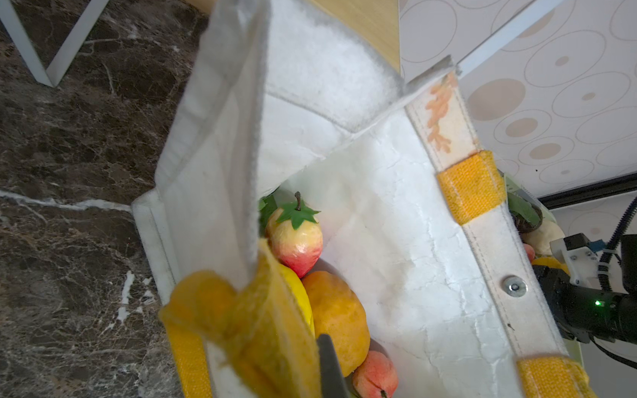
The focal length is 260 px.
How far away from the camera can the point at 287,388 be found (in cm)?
6.5

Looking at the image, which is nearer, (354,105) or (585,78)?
(354,105)

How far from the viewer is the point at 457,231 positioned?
188 millimetres

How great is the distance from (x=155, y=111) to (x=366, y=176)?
242 mm

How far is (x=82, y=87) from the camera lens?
0.245 m

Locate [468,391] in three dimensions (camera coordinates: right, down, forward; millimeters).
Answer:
(126, 152, 216)

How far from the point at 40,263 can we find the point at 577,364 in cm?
39.1

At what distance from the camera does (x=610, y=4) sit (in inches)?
15.87

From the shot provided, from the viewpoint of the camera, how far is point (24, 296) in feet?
0.604

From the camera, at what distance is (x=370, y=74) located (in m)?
0.108

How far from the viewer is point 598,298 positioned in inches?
13.92

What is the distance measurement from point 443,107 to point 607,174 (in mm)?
877

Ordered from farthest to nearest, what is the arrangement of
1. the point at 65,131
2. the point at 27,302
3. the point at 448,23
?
the point at 448,23, the point at 65,131, the point at 27,302

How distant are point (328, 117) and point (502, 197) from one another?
12.6 cm

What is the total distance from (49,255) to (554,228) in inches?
30.69

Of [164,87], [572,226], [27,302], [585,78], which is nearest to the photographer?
[27,302]

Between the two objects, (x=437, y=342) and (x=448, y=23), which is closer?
(x=437, y=342)

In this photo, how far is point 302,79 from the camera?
0.301 ft

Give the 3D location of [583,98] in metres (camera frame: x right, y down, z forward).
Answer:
(0.524, -0.186, 0.530)

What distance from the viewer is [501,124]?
0.611 m

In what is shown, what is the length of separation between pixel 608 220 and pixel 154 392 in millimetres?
1029

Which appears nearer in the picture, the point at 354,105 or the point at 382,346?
the point at 354,105

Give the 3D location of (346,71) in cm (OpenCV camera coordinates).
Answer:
(1.0, -4.5, 9.9)
